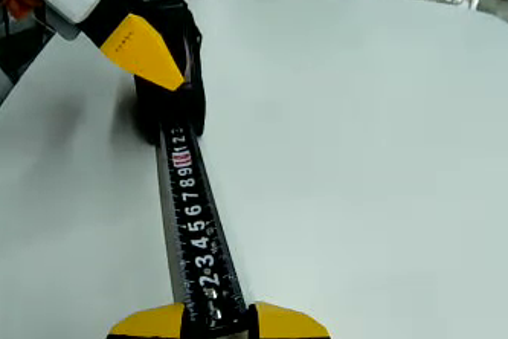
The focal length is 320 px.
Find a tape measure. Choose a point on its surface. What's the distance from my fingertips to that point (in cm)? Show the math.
Where the fingertips would meet: pixel (231, 291), depth ≈ 12.5 cm
Tape measure: pixel (214, 304), depth ≈ 11.1 cm
Forward = object depth - fingertip depth = 11.1 - 12.5 = -1.4 cm
Right of the fingertips ≈ -0.7 cm
Down from the fingertips ≈ -0.1 cm
Total distance = √(forward² + right² + down²) = √((-1.4)² + (-0.7)² + (-0.1)²) = 1.6 cm
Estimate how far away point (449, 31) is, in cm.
43.0
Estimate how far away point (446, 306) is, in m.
0.116
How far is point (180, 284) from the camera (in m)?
0.128
